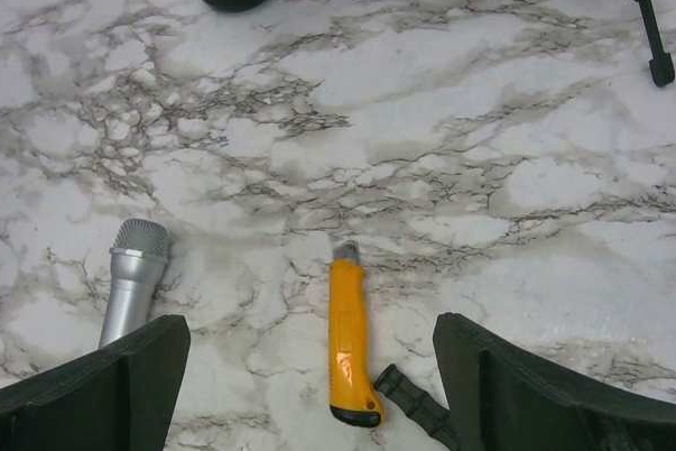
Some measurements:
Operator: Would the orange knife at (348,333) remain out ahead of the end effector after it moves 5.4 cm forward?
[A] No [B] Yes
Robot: B
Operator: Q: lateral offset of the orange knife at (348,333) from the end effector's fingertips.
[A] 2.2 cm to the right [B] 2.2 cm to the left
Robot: A
